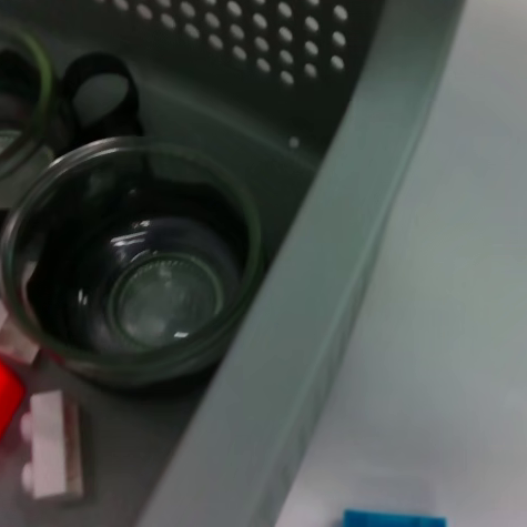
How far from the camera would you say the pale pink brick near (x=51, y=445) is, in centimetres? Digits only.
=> 20.5
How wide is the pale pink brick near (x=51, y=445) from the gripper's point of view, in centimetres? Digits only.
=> 1.5
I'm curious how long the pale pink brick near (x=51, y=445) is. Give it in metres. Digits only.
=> 0.032
